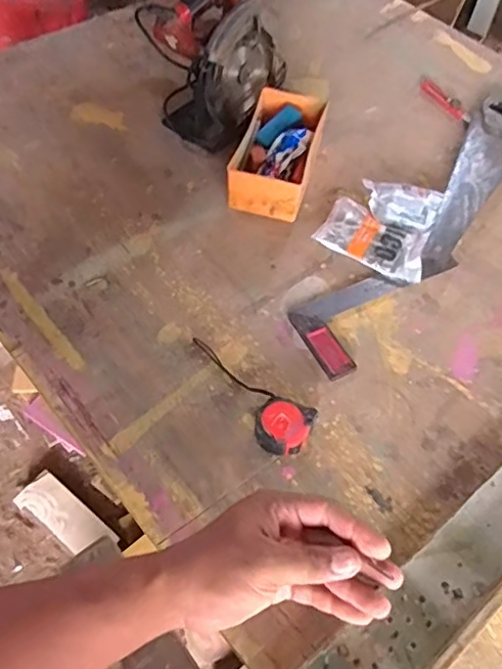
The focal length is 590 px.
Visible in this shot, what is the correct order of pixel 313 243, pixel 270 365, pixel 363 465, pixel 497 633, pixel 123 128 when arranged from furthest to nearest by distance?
1. pixel 123 128
2. pixel 313 243
3. pixel 270 365
4. pixel 363 465
5. pixel 497 633

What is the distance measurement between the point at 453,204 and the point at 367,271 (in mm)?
218

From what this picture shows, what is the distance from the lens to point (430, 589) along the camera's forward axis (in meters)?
0.631

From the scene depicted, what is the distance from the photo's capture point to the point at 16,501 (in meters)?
1.508

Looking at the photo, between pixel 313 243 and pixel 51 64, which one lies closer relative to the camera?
pixel 313 243

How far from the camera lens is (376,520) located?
2.282 ft

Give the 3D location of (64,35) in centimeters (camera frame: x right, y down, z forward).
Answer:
(-39.4, -63.3, 124.5)

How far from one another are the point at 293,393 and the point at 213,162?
48.8 cm

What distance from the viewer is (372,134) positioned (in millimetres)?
1137

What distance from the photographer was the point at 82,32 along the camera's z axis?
126.5cm

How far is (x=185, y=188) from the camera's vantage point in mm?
1011

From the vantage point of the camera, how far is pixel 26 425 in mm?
1638

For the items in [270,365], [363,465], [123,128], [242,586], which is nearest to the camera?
[242,586]

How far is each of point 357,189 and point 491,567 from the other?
0.626m

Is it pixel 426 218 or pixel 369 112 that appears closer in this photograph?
pixel 426 218

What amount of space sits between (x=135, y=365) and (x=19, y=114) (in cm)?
61.2

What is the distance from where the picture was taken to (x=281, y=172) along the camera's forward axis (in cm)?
97.2

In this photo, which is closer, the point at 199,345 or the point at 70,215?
the point at 199,345

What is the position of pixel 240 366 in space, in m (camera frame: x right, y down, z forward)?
(-0.014, 0.044, 0.808)

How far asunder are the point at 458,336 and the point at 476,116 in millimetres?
561

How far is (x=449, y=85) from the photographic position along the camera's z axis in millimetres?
1251

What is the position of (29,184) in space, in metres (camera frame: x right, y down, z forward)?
(-0.378, -0.255, 1.009)

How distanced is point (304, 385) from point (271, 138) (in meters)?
0.476
